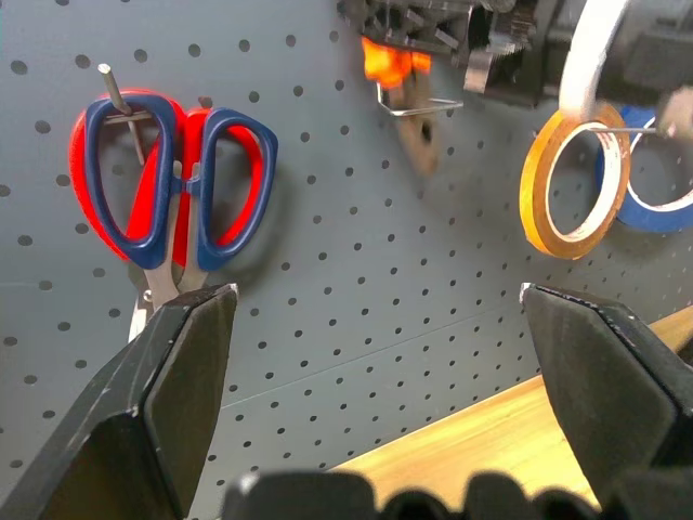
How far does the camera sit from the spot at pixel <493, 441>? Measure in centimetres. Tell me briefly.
The depth of the spot at pixel <493, 441> is 36.1 centimetres.
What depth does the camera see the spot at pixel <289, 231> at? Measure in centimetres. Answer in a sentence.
From the viewpoint of this photo, the spot at pixel <289, 231> is 27.5 centimetres away.
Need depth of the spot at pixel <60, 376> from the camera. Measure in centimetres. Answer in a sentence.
The spot at pixel <60, 376> appears at a camera distance of 24.9 centimetres.
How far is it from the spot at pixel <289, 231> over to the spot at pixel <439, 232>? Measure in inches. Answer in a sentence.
As the crow flies, the spot at pixel <289, 231> to the spot at pixel <439, 232> is 4.7 inches.
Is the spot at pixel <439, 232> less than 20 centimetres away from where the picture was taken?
no
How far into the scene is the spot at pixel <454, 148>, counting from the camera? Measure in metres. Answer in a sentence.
Seen from the camera, the spot at pixel <454, 148> lies at a depth of 0.303 metres.
